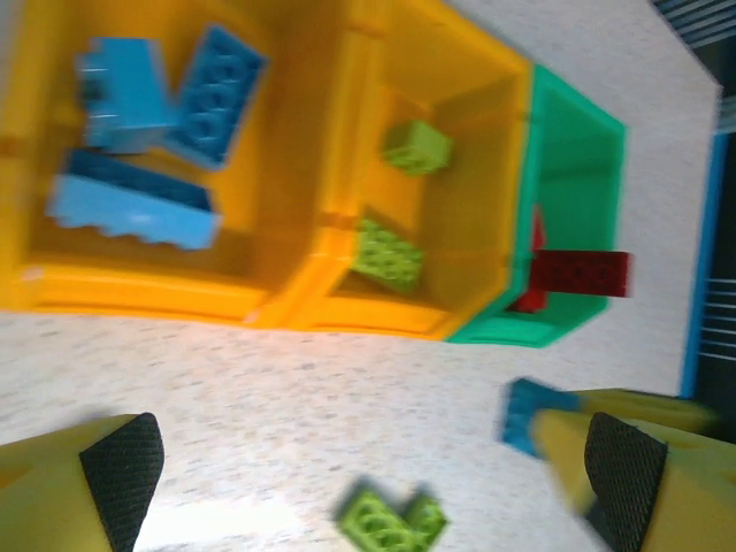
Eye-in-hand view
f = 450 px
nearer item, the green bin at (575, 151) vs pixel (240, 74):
Pixel (240, 74).
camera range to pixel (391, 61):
0.28 m.
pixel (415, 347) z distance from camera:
0.33 m.
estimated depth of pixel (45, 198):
0.19 m.
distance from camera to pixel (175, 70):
0.23 m.
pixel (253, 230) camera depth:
0.25 m.
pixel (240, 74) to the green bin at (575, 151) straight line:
0.27 m.
